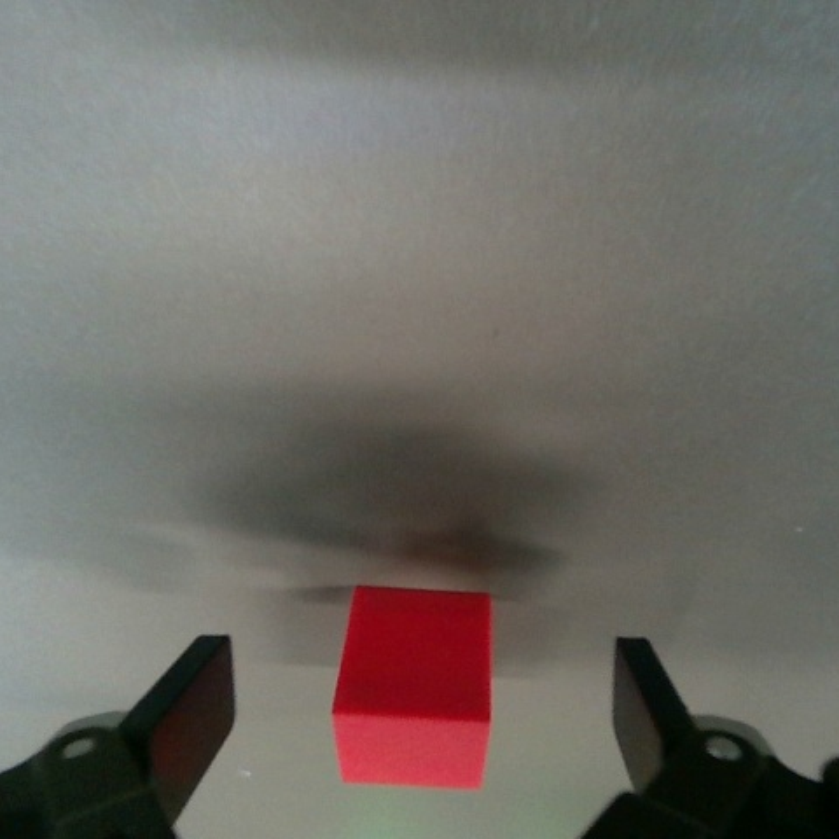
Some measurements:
Input: my fingertips and the red cube at pixel (x=413, y=693): how far apart? Round it.
Output: Approx. 0.02 m.
